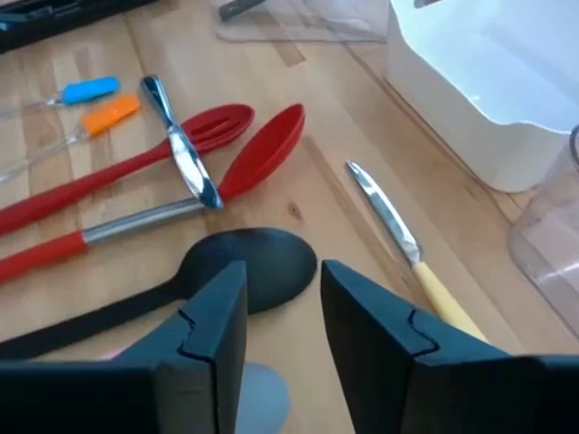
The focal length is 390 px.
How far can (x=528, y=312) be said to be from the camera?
281 millimetres

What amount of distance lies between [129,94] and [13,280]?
0.22 m

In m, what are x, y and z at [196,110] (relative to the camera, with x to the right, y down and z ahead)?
(-0.095, -0.108, 0.390)

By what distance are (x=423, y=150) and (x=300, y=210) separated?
0.12m

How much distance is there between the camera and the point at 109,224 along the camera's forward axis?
307 millimetres

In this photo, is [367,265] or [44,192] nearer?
[367,265]

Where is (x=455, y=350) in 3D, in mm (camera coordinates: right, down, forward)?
(26, 21, 63)

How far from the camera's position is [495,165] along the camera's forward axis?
31.0 cm

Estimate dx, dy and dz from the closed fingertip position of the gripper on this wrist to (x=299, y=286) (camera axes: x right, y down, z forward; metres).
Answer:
(0.006, 0.032, 0.177)

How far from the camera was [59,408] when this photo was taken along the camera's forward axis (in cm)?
3.3

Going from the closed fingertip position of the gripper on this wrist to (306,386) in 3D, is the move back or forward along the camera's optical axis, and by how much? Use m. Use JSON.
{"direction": "forward", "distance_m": 0.149}

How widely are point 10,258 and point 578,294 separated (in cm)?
42.1

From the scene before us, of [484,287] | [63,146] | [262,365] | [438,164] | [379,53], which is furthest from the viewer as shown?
[379,53]

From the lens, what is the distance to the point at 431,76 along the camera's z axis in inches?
12.97

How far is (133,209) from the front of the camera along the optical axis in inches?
13.05

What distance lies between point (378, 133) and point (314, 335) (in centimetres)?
19.4

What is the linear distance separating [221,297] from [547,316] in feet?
0.91

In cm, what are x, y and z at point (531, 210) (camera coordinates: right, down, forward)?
(18.3, -0.5, 31.5)

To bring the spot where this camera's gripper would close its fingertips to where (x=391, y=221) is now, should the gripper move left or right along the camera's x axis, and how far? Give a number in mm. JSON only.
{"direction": "right", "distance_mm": 79}

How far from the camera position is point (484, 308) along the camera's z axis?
0.28 meters

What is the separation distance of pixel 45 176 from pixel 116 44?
7.81 inches

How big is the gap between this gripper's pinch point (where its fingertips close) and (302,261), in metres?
0.19

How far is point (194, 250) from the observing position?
285 millimetres

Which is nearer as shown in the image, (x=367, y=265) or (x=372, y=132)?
(x=367, y=265)

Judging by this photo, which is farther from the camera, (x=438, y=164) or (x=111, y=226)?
(x=438, y=164)

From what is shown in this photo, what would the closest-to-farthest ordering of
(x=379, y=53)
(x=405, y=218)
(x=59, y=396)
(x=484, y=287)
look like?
(x=59, y=396)
(x=484, y=287)
(x=405, y=218)
(x=379, y=53)

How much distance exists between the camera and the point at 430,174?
1.120 feet
